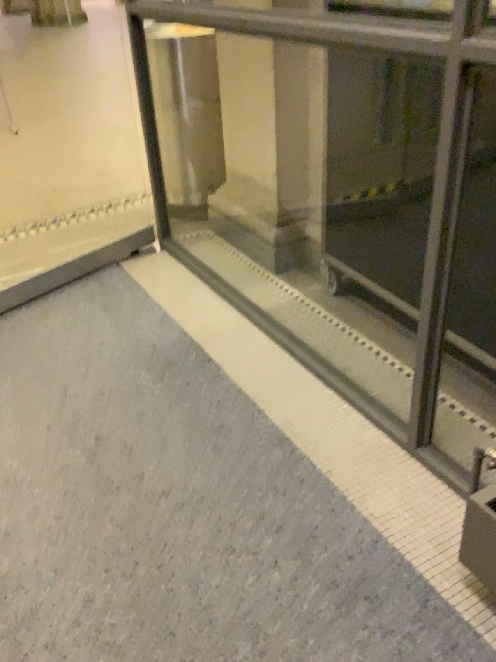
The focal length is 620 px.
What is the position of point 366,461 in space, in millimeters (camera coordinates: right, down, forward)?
(351, 388, 1837)

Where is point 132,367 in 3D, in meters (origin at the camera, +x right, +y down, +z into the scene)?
(-0.43, 0.14, 2.31)

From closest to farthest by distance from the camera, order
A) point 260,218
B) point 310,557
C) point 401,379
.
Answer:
point 310,557 < point 401,379 < point 260,218

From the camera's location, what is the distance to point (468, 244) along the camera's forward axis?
1.89 metres

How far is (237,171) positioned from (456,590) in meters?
2.38

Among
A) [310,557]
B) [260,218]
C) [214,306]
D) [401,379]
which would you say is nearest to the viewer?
[310,557]

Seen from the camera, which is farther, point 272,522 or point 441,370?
point 441,370

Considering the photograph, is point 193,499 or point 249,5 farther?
point 249,5

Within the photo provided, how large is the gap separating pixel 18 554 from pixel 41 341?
3.50ft

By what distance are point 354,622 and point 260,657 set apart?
0.74ft

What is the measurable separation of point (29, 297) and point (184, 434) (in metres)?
1.26

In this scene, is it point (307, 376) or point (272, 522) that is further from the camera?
point (307, 376)

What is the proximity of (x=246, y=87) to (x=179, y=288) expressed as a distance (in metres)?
1.02

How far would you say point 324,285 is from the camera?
281 centimetres

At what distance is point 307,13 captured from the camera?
2271 millimetres

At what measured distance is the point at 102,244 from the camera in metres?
3.17

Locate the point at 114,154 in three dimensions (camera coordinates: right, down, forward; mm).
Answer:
(-1019, -1350, 4749)

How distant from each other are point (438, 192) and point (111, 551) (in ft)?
3.98

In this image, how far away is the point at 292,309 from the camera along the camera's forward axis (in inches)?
102

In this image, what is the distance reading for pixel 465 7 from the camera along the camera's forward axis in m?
1.24

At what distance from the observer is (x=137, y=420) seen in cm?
205

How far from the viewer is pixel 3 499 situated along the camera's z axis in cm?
179

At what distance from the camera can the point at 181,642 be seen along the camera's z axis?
1389 mm
